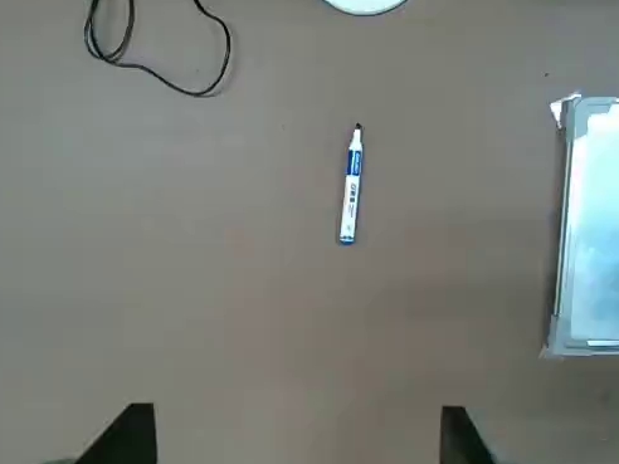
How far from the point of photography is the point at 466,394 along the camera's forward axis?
584 mm

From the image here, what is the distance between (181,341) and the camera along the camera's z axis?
598 millimetres

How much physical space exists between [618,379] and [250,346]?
451mm

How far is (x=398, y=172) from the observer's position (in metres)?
0.559

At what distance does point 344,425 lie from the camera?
23.54 inches

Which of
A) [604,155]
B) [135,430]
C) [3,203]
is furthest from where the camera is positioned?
[3,203]

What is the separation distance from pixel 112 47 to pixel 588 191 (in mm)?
561

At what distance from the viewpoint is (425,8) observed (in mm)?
536

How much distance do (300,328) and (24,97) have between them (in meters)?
0.417

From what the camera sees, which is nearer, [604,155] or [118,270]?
[604,155]

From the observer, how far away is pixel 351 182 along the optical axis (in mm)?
554

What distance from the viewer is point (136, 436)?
0.413 feet

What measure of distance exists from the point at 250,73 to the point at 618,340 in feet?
1.734

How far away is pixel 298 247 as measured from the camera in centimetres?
57.6

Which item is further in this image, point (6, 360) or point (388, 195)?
point (6, 360)

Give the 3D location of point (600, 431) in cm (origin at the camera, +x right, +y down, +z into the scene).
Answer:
(36.3, 24.9, 57.9)

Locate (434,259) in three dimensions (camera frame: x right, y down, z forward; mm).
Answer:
(147, 33, 568)

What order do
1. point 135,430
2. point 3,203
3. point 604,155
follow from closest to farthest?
1. point 135,430
2. point 604,155
3. point 3,203

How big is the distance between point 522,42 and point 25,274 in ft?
2.094

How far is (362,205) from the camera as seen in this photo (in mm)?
566

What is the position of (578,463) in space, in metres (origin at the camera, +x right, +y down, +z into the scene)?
(0.338, 0.292, 0.585)

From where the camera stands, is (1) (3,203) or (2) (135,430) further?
(1) (3,203)

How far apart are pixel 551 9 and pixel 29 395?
0.769 metres
